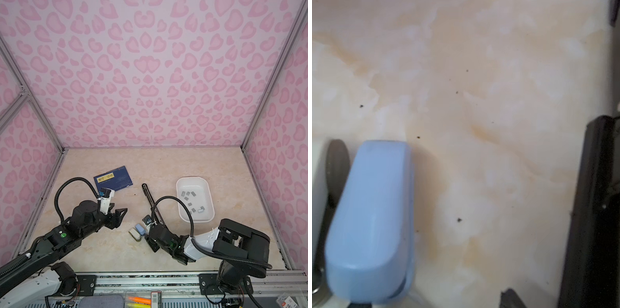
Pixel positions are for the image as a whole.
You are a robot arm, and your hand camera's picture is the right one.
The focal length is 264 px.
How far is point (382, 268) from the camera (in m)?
0.080
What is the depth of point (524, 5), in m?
0.182
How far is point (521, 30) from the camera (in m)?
0.173
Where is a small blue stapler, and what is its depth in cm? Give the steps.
Pixel: (374, 220)
Edge pixels: (369, 141), (369, 303)
Size in pixels = 303 - 141 = 162 px
Actual size ≈ 5.6 cm
Depth = focal length · actual size / size in pixels = 264 · 5.6 / 162 = 9.1 cm
